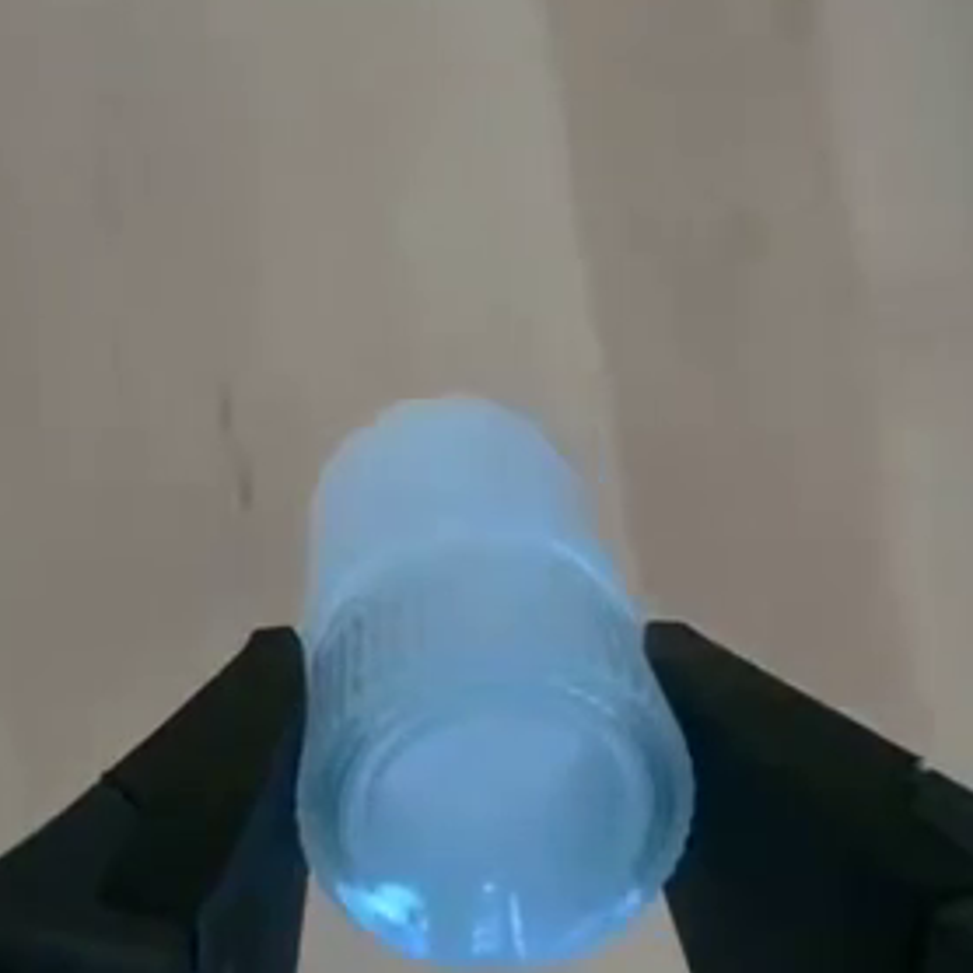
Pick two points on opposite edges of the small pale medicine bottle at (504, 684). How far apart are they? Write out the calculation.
Actual span ≈ 2.8 cm
Edges: (309, 684), (659, 684)
Span in pixels = 659 − 309 = 350 px
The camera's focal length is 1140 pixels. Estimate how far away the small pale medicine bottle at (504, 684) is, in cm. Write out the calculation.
Distance = focal length × actual span ÷ span in pixels = 1140 × 2.8 ÷ 350 = 9.1 cm
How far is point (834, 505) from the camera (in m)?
0.220
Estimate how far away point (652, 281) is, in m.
0.220
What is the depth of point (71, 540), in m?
0.230
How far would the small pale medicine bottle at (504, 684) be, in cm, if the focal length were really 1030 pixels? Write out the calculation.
Distance = focal length × actual span ÷ span in pixels = 1030 × 2.8 ÷ 350 = 8.2 cm
